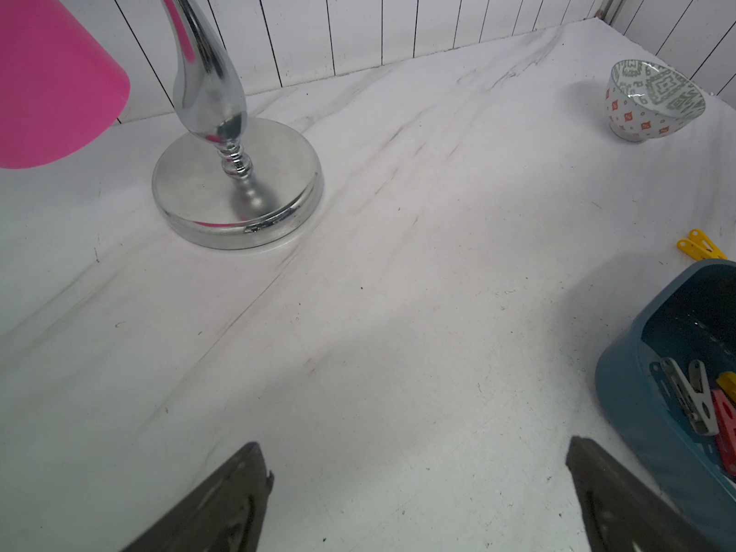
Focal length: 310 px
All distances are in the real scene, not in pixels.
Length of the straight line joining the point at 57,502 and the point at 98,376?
About 6.7cm
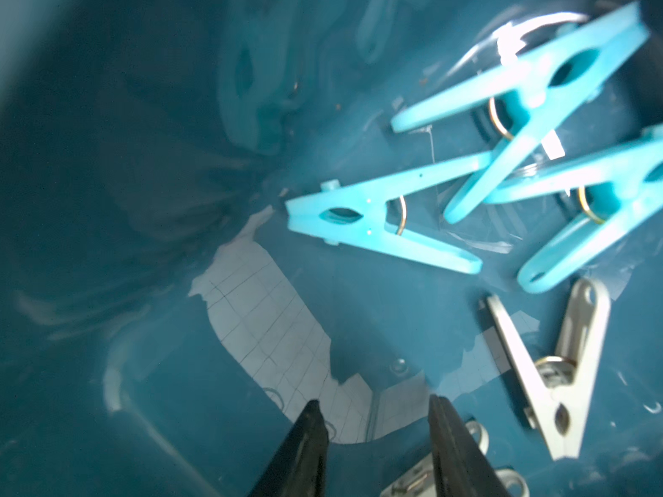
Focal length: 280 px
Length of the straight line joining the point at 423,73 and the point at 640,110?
About 5.6cm
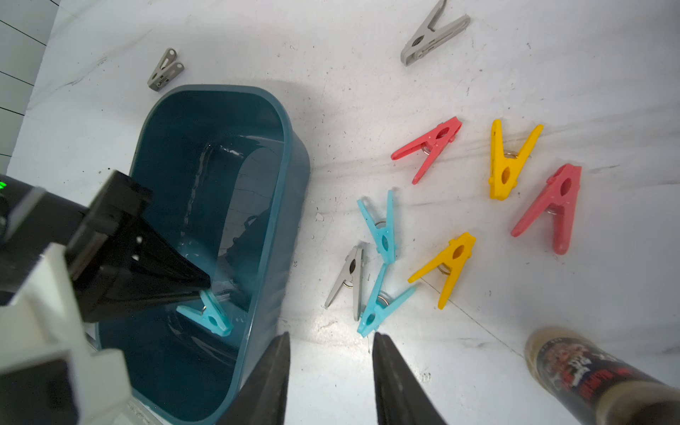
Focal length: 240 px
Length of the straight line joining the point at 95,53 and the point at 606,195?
About 66.3cm
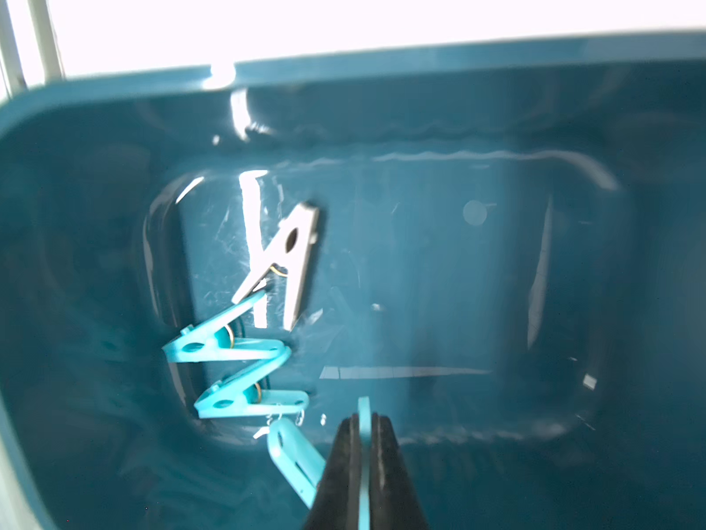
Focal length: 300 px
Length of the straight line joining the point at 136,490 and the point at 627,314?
About 22.7cm
